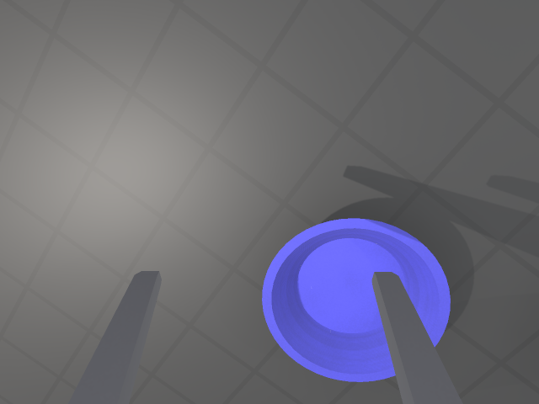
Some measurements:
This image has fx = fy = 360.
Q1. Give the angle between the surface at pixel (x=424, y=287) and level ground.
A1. 57°

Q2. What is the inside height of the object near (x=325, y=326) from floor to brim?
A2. 17 mm

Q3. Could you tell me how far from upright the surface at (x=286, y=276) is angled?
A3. 34°

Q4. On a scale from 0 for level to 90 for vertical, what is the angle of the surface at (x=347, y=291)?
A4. 0°

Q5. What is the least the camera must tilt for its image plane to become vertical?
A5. 72°

